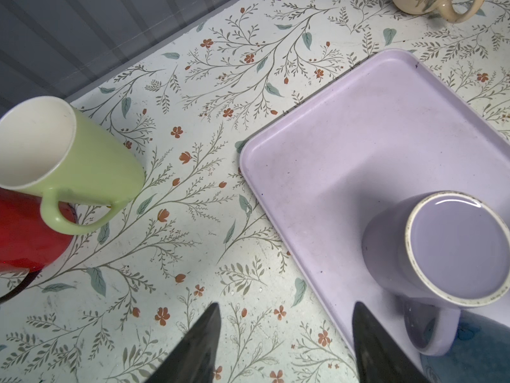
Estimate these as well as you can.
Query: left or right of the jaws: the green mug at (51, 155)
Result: left
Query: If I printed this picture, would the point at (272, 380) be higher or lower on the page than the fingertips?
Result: lower
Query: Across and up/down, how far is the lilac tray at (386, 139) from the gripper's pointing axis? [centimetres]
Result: right 12.8 centimetres, then up 2.2 centimetres
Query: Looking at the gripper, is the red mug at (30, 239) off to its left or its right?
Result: left
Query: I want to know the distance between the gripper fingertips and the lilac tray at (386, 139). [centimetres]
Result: about 24.2 centimetres
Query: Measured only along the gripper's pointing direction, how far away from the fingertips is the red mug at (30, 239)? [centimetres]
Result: about 11.9 centimetres
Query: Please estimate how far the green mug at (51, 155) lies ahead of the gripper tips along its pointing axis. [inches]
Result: about 6.4 inches
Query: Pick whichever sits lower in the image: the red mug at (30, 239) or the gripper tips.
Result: the gripper tips
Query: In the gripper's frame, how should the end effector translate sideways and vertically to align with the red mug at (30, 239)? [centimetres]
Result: left 26.0 centimetres, then down 5.2 centimetres
